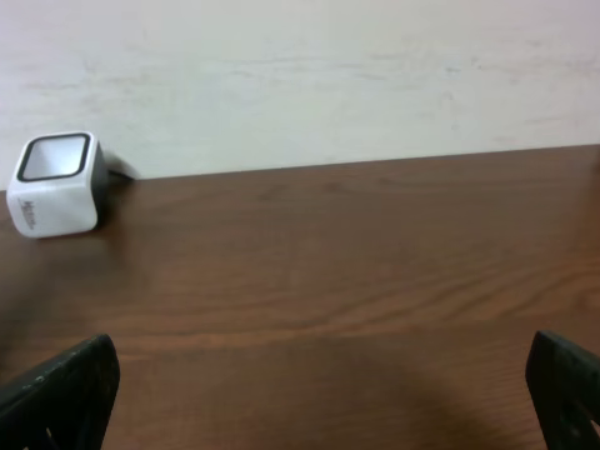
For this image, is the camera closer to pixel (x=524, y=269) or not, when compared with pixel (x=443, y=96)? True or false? true
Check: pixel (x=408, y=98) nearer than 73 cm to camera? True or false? true
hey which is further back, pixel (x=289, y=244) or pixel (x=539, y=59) pixel (x=539, y=59)
